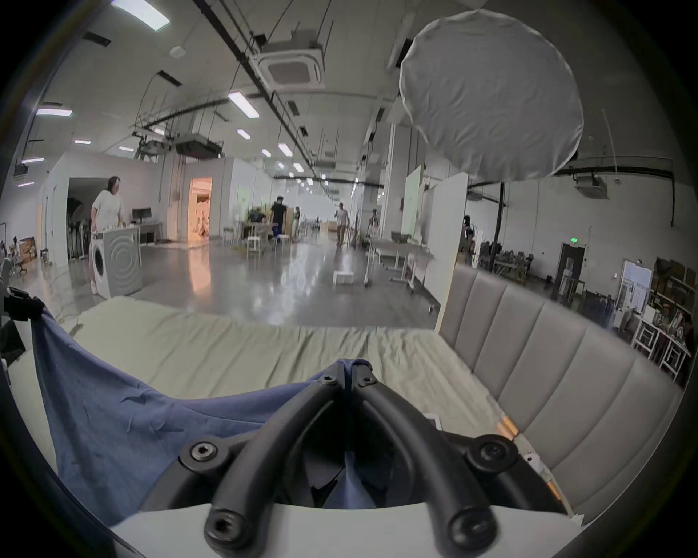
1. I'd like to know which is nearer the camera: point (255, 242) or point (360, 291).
Point (360, 291)
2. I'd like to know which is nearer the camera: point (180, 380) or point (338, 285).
Point (180, 380)
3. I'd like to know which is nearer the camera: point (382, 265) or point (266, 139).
Point (382, 265)
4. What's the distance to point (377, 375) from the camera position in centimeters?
62 cm
